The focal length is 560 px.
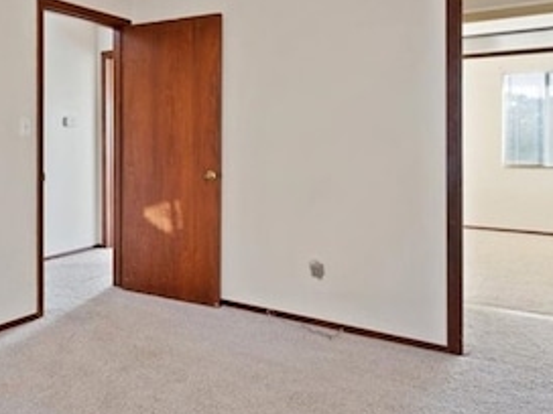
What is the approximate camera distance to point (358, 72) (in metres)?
3.41

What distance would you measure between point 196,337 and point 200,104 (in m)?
1.58

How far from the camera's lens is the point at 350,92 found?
3446mm

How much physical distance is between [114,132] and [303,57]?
160cm

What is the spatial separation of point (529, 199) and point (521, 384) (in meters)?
5.15

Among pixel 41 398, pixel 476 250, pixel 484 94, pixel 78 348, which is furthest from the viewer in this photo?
pixel 484 94

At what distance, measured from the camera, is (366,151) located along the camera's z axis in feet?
11.3

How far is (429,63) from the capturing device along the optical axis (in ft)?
10.6

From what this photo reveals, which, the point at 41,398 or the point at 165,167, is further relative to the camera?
the point at 165,167

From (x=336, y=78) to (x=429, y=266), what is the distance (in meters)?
1.19

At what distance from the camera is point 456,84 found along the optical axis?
10.5 ft

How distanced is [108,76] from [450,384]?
169 inches

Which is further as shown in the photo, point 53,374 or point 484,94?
point 484,94

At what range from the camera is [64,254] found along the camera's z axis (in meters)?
5.32

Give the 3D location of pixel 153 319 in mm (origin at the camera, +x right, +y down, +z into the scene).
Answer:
(-804, 714, 3565)

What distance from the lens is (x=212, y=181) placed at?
390 cm

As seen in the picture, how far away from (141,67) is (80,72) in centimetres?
170

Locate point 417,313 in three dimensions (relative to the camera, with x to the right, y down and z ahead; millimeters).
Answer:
(724, 569, 3399)

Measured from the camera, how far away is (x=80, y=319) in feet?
11.3

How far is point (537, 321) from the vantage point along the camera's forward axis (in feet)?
13.2

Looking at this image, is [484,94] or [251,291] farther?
[484,94]

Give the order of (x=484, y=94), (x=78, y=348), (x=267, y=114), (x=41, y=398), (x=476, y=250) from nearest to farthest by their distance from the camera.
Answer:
(x=41, y=398)
(x=78, y=348)
(x=267, y=114)
(x=476, y=250)
(x=484, y=94)

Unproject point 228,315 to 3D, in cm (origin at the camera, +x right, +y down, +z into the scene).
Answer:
(-34, 70, 375)
